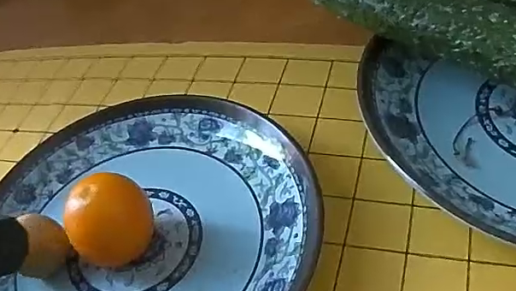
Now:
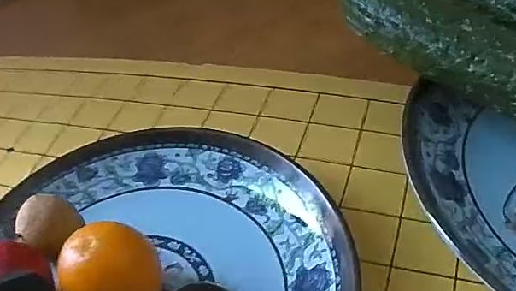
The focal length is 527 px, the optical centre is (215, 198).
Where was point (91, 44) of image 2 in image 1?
[82, 34]
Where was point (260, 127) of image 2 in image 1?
[236, 91]
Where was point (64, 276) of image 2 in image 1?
[69, 222]
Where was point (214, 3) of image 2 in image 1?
out of view
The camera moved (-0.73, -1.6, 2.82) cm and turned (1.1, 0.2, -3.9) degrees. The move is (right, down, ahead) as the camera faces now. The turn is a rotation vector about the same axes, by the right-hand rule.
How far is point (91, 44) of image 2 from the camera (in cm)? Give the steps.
In image 1: (82, 34)
Lens distortion: too large to triangulate
Estimated depth ≈ 32.0 cm
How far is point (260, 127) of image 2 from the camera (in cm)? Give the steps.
In image 1: (236, 91)
Lens distortion: small
Corrected for the turn = (236, 91) rotated by (-1.1, -0.2, 3.9) degrees = (241, 103)
Parallax in y = 103 - 127 = -24 px
Pixels from centre = 103 - 198 = -95 px
Depth = (focal length × move down - pixels from centre × move ahead) / parallax = (527 × (-1.6) - (-95) × 2.82) / (-24) = (-843.2 - (-267.9)) / (-24) = -575.3 / (-24) = 24.0 cm
